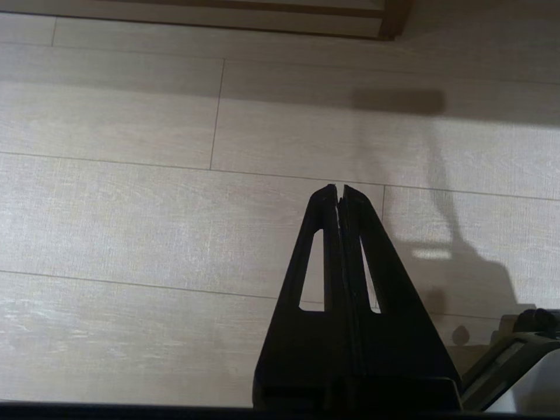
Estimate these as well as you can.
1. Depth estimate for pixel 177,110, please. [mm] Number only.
660
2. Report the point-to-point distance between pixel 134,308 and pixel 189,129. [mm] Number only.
307
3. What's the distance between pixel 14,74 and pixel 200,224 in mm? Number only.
428
